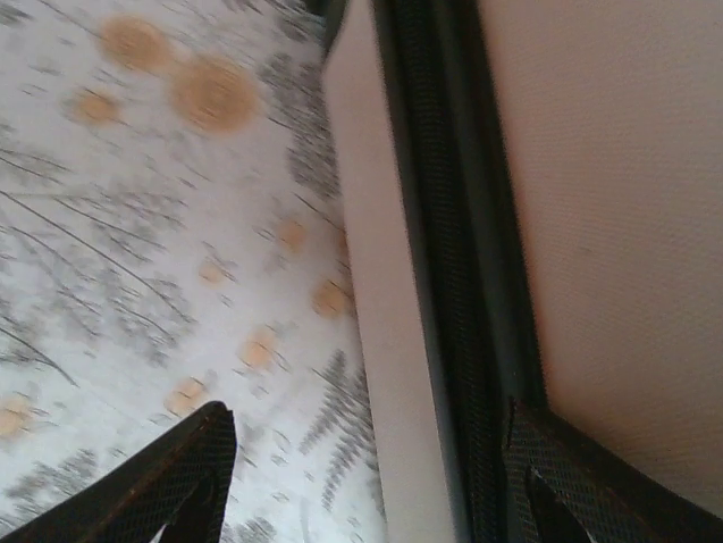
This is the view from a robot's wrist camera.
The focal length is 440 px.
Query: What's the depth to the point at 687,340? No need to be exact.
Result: 69 mm
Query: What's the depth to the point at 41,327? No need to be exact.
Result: 176 mm
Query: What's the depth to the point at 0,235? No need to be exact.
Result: 176 mm
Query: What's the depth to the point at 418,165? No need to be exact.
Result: 121 mm
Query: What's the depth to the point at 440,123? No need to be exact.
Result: 115 mm
